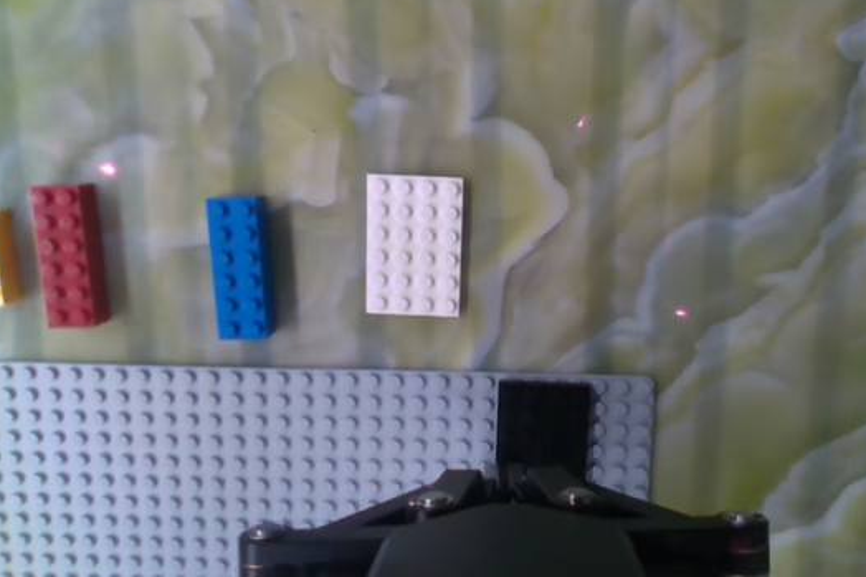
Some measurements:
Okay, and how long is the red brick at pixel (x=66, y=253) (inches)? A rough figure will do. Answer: 2 inches
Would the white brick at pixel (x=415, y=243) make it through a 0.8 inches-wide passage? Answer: no
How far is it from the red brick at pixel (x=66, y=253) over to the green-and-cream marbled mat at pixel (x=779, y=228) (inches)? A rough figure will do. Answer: 9 inches
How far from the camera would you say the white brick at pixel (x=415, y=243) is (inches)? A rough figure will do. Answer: 10 inches
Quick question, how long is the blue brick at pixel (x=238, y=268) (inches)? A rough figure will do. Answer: 2 inches
